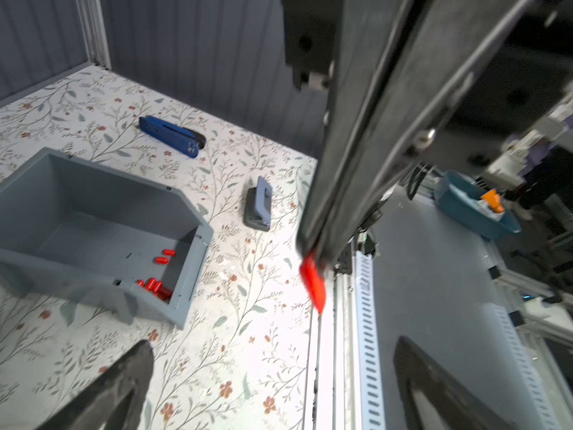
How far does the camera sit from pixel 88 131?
0.494m

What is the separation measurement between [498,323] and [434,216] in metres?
0.298

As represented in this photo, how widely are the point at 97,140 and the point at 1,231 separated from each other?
286 millimetres

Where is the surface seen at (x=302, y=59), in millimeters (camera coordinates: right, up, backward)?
(7, 70, -117)

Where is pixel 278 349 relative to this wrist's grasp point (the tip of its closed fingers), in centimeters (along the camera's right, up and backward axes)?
(-0.8, -14.8, -28.5)

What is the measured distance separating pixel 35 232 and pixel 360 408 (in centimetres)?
53.5

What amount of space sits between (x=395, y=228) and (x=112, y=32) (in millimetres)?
941

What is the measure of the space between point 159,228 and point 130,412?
1.200 feet

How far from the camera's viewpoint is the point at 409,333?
0.487 meters

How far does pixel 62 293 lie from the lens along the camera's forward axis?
0.294m

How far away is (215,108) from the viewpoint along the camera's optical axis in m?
0.748

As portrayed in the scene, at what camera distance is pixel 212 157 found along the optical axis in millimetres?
585

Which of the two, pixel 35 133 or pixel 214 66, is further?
pixel 214 66

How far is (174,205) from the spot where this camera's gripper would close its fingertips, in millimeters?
322

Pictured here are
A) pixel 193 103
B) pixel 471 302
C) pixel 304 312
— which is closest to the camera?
pixel 304 312

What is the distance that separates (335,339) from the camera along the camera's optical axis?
1.399 ft

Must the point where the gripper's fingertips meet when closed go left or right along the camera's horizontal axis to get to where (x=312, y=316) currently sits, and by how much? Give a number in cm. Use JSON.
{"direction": "right", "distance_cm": 5.3}

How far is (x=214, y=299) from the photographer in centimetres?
38.9

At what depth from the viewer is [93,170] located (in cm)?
32.2

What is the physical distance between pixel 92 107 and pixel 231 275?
1.681 feet

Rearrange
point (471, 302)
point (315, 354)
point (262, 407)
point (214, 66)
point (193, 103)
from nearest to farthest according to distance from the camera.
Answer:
1. point (262, 407)
2. point (315, 354)
3. point (471, 302)
4. point (214, 66)
5. point (193, 103)

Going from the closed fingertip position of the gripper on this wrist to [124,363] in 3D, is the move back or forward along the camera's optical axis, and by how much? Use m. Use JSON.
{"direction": "back", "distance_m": 0.020}

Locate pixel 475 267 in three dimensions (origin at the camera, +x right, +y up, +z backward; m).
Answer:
(0.508, -0.133, -0.693)

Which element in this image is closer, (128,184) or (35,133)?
(128,184)

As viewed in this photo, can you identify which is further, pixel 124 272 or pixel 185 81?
pixel 185 81

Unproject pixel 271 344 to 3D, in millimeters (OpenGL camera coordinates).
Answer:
(-25, -193, -381)

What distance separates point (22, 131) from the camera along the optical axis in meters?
0.437
